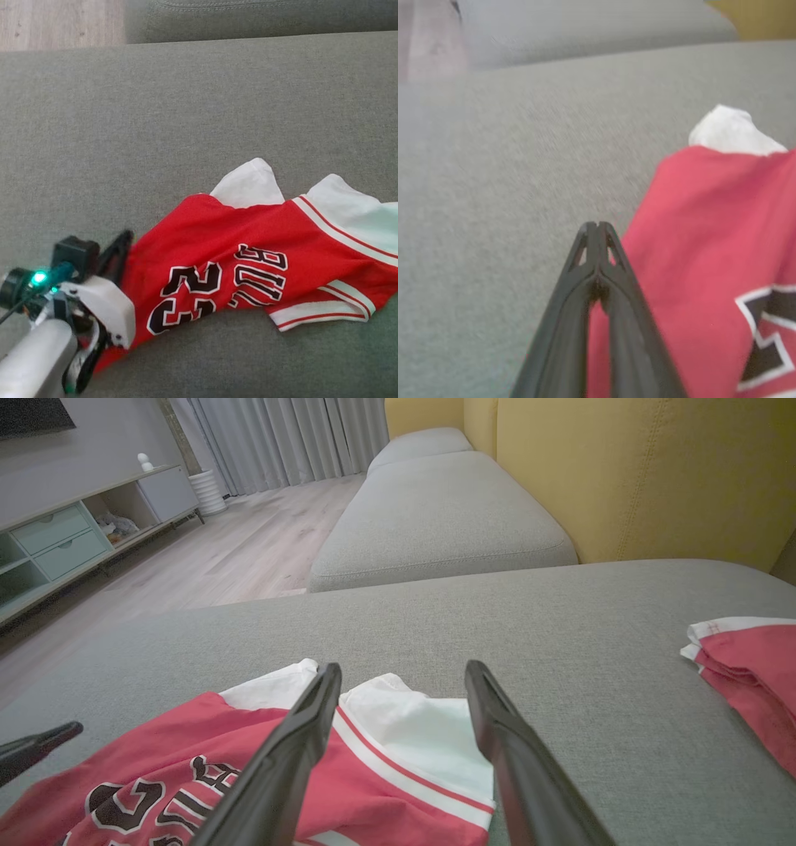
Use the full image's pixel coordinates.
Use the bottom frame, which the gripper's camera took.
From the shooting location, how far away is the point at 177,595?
1.543 meters

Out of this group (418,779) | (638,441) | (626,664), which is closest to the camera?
(418,779)

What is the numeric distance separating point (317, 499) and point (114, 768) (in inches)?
114.11

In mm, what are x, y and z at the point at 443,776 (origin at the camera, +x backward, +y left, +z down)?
(-200, -29, 85)

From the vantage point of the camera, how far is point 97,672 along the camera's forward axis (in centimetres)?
40.7

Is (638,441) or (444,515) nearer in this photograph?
(638,441)

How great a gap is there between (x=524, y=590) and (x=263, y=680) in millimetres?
318

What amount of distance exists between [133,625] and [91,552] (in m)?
1.948

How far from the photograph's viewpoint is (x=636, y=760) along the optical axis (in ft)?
0.662

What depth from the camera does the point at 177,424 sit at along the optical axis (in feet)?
8.513

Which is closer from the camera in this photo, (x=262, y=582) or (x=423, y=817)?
(x=423, y=817)

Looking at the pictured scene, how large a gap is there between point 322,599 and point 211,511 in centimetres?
326.0

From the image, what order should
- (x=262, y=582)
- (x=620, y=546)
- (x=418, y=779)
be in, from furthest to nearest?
(x=262, y=582) > (x=620, y=546) > (x=418, y=779)

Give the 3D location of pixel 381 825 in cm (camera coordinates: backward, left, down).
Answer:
(-18.1, 1.0, 10.6)

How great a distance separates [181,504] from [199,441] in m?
1.233

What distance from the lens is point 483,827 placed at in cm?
17.7

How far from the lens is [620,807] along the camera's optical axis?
0.604ft

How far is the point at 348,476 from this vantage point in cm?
330.6

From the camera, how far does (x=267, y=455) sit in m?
3.332

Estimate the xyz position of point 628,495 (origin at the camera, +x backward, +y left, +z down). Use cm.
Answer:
(-47.3, -36.5, -24.2)

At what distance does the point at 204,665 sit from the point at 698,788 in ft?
1.509

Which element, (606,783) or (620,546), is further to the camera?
(620,546)

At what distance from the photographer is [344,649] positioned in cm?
33.6
